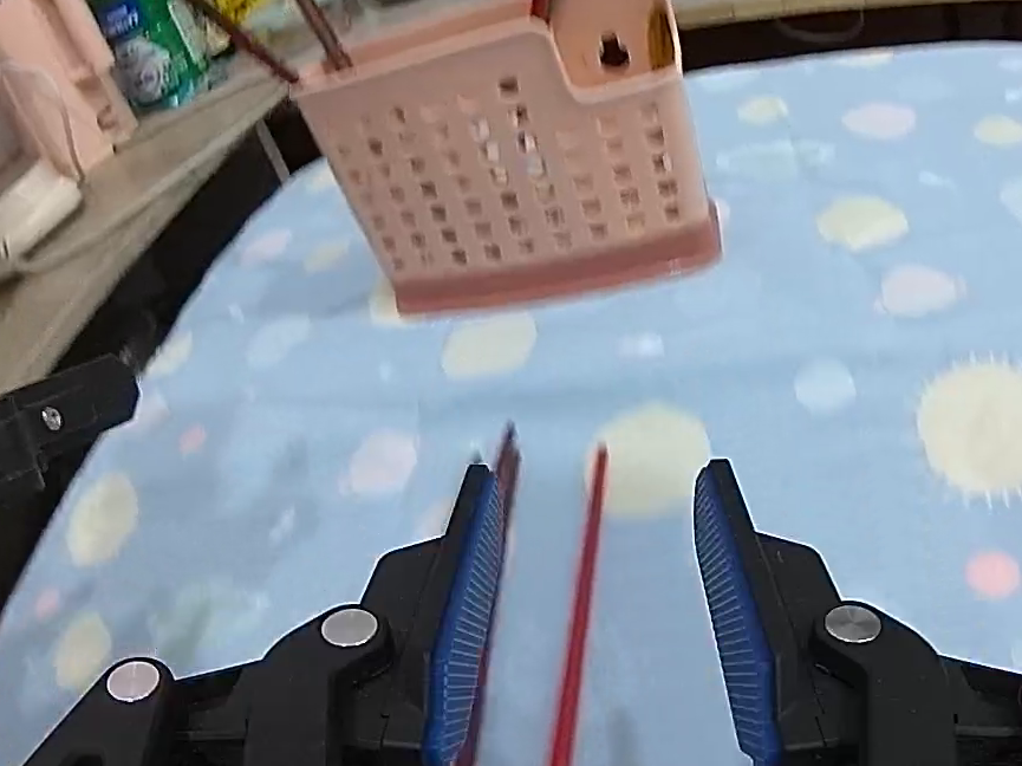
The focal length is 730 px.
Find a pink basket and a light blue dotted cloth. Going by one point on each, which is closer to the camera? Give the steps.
Pink basket: at (503, 166), depth ≈ 33.7 cm
Light blue dotted cloth: at (976, 358), depth ≈ 27.5 cm
Comparison: 27.5 < 33.7
Closer: light blue dotted cloth
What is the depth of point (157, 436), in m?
0.38
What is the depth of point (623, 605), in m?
0.24
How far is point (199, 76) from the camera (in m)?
0.83
